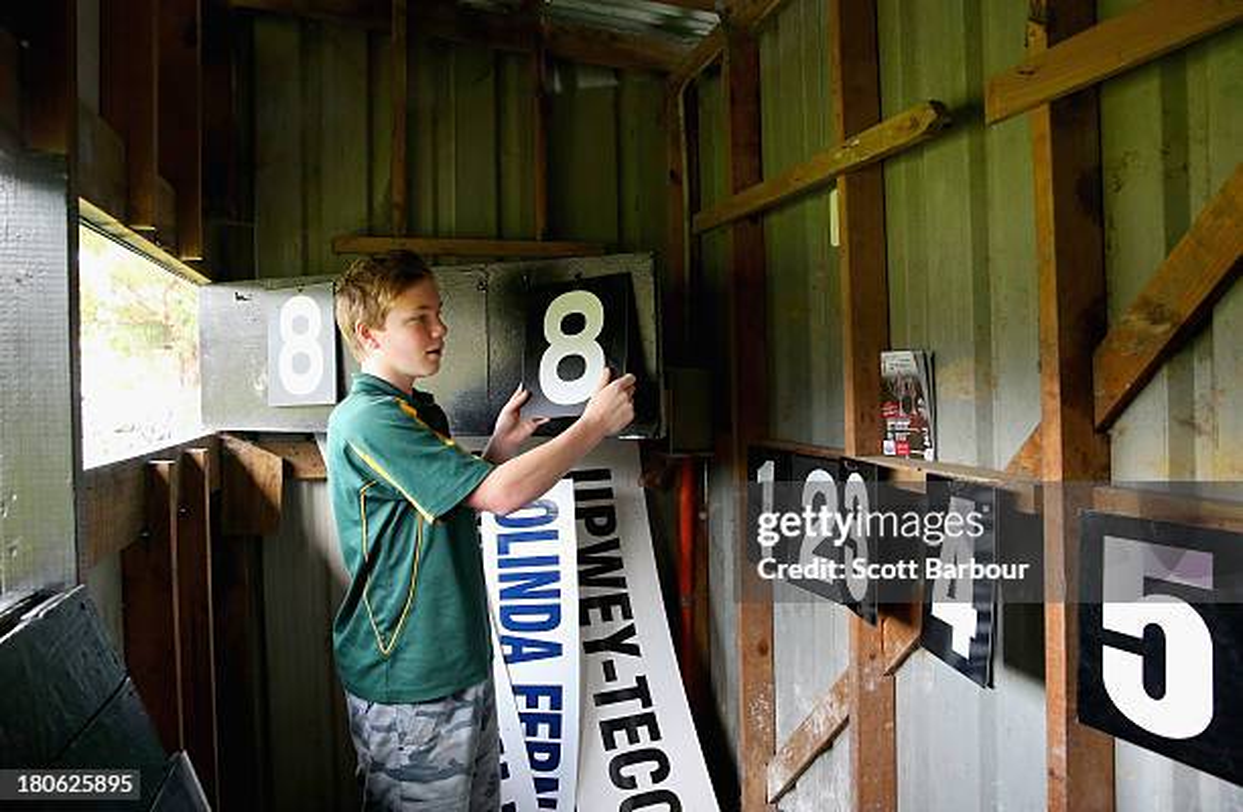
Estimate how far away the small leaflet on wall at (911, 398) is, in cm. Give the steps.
Endpoints: (906, 349), (908, 457)
Physical size ≈ 28.0 cm
Size in the image = √((908 - 906)² + (457 - 349)²) = 108 px
Focal length ≈ 800 px
Depth = focal length × physical size / size in the image = 800 × 28.0 / 108 = 207.4 cm
